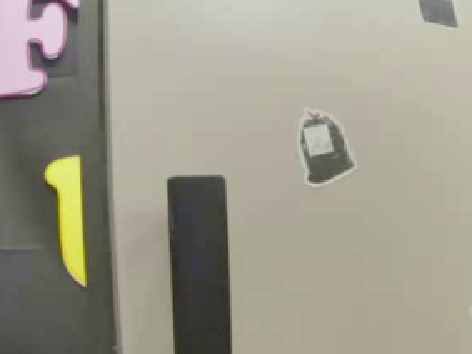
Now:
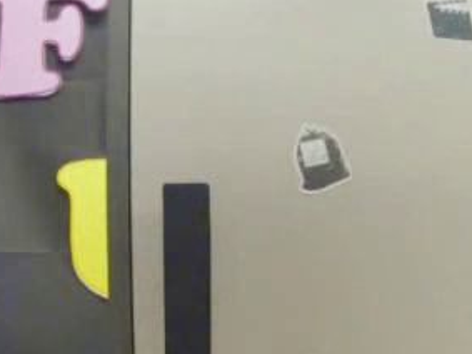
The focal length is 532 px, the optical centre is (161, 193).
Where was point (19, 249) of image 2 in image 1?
[10, 246]
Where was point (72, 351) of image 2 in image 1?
[63, 345]
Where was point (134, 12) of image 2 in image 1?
[108, 8]
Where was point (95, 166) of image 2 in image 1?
[75, 160]
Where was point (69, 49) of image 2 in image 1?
[52, 47]
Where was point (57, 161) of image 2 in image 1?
[45, 158]
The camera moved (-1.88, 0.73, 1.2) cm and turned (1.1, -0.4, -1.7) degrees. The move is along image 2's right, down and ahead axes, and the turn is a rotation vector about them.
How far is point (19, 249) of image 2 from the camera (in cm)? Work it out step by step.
Same point in image 1: (10, 246)
Lens distortion: too large to triangulate
Depth by eye ≈ 101.6 cm
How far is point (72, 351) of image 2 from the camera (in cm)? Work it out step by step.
Same point in image 1: (63, 345)
Lens distortion: too large to triangulate
Depth by eye ≈ 97.3 cm
